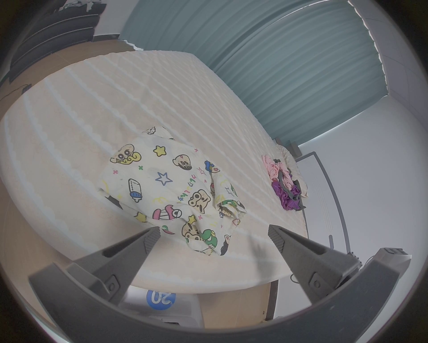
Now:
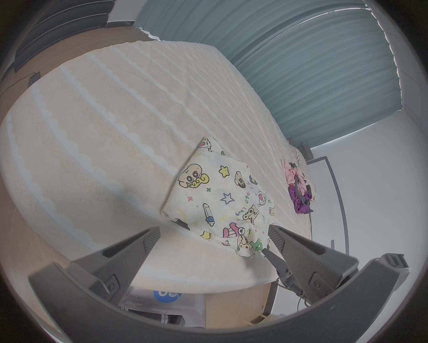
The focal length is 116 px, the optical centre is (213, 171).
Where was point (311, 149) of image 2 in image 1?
[299, 146]
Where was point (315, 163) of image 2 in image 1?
[304, 160]
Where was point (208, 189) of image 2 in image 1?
[141, 167]
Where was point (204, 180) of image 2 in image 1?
[135, 158]
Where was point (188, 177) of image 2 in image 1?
[119, 155]
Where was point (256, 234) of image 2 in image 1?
[202, 222]
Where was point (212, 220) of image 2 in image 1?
[138, 196]
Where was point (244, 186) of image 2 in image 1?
[188, 168]
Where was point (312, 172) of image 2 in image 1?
[302, 168]
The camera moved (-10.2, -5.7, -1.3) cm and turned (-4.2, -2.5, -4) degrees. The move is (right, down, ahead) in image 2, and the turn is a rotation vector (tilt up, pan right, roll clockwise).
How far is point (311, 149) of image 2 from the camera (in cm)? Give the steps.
Match in image 1: (299, 146)
Lens distortion: too large to triangulate
Estimated depth ≈ 160.3 cm
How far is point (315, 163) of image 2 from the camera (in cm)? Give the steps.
Match in image 1: (304, 160)
Lens distortion: too large to triangulate
Estimated depth ≈ 140.3 cm
